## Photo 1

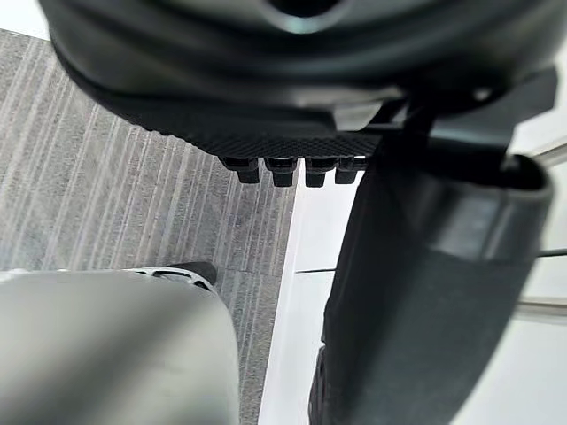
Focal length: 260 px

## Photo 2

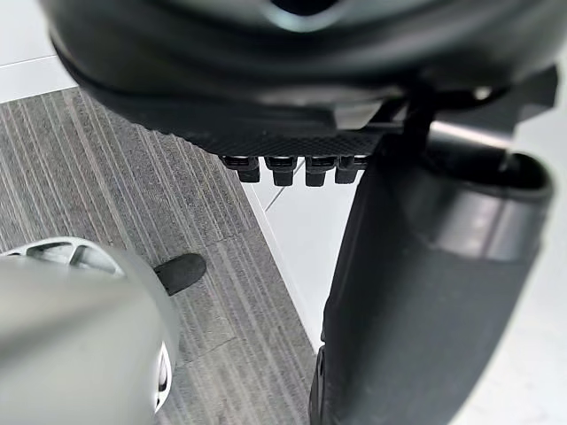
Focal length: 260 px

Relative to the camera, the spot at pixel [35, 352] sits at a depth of sixteen centimetres.
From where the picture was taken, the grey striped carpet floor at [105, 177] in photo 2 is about fifty-seven centimetres away.
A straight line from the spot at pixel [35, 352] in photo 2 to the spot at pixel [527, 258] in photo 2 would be twenty-four centimetres long.
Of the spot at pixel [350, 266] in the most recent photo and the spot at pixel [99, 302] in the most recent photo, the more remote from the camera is the spot at pixel [99, 302] in the most recent photo.
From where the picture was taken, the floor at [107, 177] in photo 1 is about fifty-eight centimetres away.
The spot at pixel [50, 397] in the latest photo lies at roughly sixteen centimetres from the camera.
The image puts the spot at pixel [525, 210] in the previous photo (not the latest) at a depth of four centimetres.
